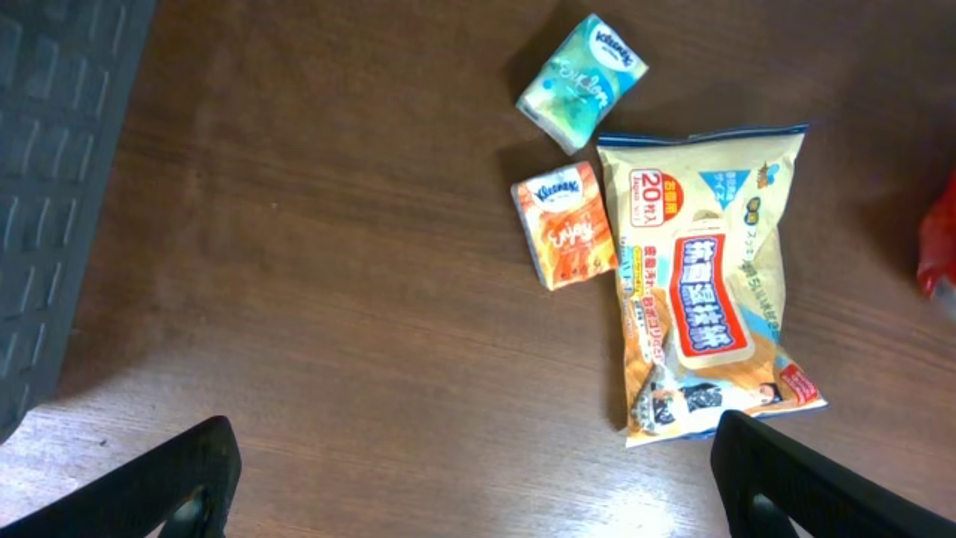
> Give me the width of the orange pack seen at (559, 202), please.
The breadth of the orange pack seen at (559, 202) is about 0.053 m.
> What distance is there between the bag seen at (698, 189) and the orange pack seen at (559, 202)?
The Euclidean distance from the bag seen at (698, 189) to the orange pack seen at (559, 202) measures 0.094 m.
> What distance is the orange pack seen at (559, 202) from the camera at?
The distance between the lens and the orange pack seen at (559, 202) is 0.311 m.
